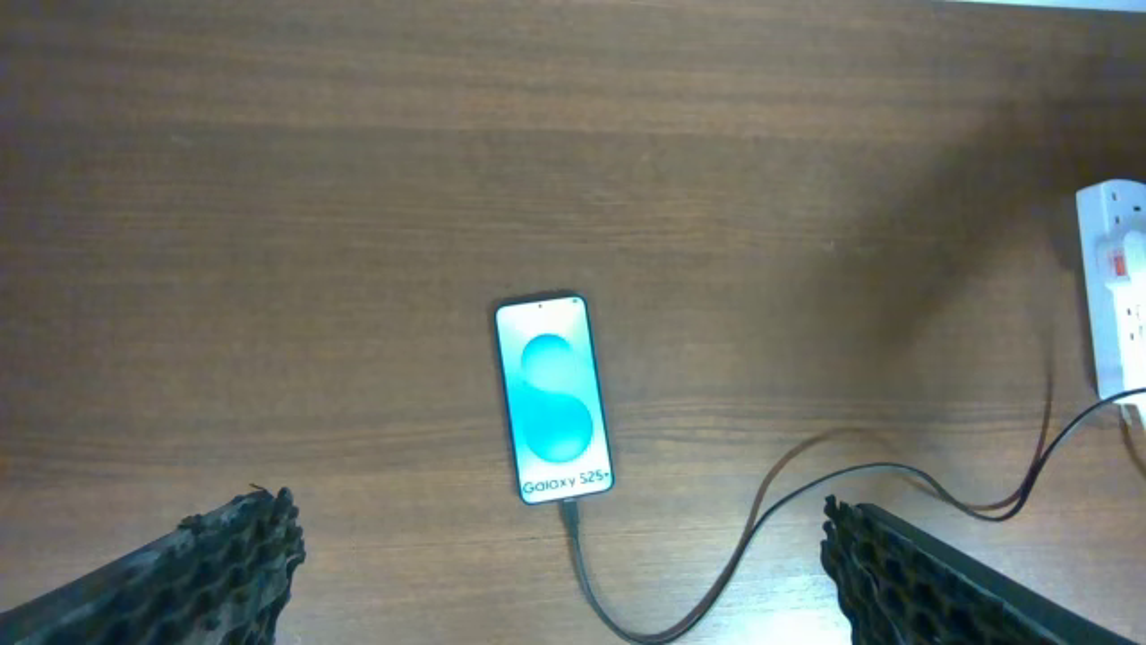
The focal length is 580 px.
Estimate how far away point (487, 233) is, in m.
0.48
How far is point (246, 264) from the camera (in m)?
0.45
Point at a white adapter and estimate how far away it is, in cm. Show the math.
Location: (1112, 203)
Edges: (1111, 181), (1111, 395)
Span in pixels = 395 - 181 = 214 px
Real span: about 19.9 cm
Depth = focal length * real span / span in pixels = 580 * 19.9 / 214 = 53.9 cm
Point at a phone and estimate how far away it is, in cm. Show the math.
Location: (559, 436)
Edges: (536, 297), (568, 497)
Span in pixels = sqrt((568 - 536)^2 + (497 - 297)^2) = 203 px
Real span: about 16.0 cm
Depth = focal length * real span / span in pixels = 580 * 16.0 / 203 = 45.7 cm
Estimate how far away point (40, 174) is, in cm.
44.0
